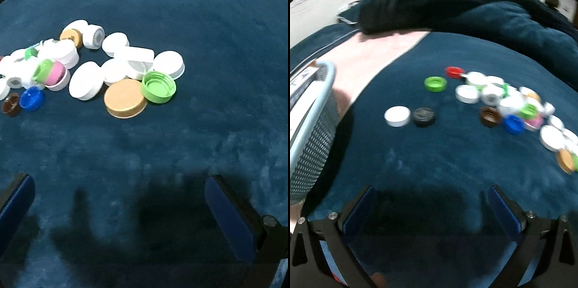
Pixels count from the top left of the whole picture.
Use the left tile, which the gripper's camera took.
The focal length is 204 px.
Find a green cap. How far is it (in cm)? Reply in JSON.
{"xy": [159, 86], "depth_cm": 16.5}
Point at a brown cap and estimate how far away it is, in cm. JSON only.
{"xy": [11, 105], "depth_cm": 22.4}
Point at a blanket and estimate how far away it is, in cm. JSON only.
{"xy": [236, 126], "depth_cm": 13.6}
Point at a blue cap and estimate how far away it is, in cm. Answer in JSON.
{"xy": [32, 98], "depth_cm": 20.9}
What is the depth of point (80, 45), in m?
0.23
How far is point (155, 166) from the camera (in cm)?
14.6
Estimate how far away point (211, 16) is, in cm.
18.7
